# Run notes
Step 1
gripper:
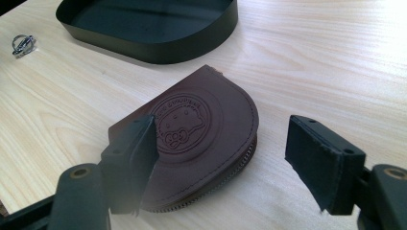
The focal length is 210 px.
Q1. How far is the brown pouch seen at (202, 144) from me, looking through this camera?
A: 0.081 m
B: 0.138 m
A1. B

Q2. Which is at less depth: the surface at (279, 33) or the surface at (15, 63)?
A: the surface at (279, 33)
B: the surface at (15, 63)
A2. A

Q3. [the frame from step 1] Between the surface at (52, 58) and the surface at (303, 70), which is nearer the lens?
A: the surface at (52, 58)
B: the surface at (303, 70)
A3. B

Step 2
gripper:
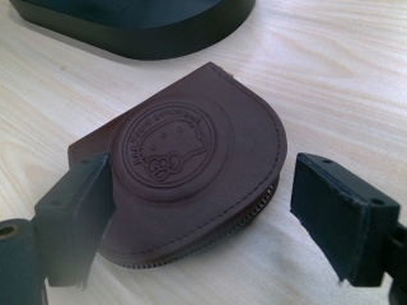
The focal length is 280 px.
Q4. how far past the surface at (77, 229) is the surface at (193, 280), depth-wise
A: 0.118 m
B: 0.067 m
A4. B

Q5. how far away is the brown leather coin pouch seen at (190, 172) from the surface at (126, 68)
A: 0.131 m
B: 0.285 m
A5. A

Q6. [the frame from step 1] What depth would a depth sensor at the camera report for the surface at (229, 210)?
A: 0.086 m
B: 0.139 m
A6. B

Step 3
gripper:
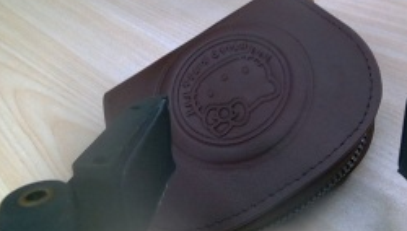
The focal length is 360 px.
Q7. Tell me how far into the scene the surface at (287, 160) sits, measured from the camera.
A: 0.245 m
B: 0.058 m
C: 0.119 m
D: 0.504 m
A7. C

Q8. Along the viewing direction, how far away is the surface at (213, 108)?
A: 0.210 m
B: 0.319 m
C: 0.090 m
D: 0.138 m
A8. D

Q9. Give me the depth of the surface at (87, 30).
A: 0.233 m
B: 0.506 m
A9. A

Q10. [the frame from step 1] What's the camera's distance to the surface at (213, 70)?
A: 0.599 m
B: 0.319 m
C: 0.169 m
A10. C

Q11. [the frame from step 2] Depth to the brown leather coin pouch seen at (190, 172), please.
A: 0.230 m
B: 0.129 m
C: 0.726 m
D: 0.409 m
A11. B

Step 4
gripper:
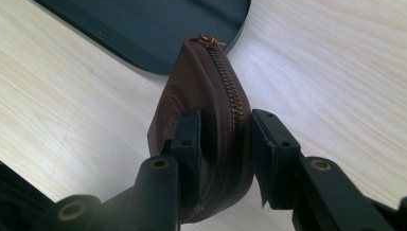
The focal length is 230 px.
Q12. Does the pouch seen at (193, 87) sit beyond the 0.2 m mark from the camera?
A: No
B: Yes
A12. A

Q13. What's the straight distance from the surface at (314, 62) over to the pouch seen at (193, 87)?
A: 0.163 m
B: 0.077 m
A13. A

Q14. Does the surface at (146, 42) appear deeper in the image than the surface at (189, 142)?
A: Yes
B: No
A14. A

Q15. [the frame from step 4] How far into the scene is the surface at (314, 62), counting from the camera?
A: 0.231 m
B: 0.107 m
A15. A

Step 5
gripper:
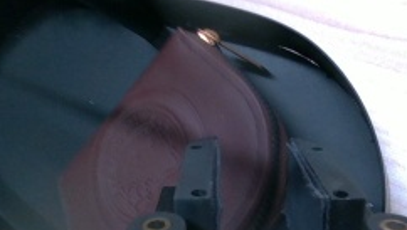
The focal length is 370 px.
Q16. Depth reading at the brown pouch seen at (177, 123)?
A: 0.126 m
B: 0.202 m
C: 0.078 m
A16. A

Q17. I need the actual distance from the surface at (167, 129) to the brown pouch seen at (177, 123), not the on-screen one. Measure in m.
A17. 0.005 m

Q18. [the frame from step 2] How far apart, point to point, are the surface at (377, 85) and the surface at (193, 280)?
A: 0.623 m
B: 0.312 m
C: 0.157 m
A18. C

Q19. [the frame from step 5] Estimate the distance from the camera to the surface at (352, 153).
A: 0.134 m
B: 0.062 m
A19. A

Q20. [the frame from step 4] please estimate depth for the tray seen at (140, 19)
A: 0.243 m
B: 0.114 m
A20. A

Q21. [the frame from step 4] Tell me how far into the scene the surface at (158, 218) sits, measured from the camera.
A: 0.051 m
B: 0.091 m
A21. A

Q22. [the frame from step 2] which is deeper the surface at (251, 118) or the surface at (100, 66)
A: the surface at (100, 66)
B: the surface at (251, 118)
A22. A

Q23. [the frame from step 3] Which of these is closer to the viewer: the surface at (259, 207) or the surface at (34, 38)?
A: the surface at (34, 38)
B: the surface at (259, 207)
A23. B

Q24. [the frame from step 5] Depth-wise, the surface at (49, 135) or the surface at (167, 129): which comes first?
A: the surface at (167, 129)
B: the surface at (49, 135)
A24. A

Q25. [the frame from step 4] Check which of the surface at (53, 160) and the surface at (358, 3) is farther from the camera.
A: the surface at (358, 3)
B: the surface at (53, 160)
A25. B

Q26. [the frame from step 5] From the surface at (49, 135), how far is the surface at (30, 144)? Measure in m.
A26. 0.018 m

